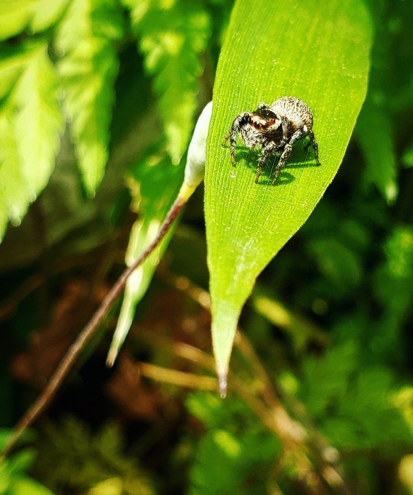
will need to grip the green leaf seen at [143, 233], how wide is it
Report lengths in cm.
0.5 centimeters.
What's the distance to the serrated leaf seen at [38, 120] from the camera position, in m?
0.088 meters.
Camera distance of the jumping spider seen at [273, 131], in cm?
6.2 centimeters.
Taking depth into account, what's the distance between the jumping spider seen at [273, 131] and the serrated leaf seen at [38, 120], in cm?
3.9 centimeters.
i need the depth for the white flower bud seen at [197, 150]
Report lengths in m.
0.064 meters.
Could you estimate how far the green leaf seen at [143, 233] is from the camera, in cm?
8.9 centimeters.
